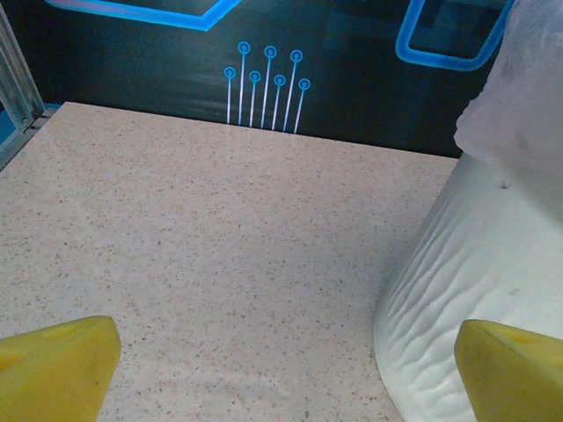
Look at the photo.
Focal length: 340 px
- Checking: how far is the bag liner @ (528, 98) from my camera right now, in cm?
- 13.9 cm.
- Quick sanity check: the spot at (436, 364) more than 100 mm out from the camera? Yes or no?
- Yes.
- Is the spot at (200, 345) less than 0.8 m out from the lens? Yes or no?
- Yes.
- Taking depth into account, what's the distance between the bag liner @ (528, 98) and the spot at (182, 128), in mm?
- 475 mm.
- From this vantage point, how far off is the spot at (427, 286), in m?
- 0.242 m.
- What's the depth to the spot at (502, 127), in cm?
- 15.6 cm.
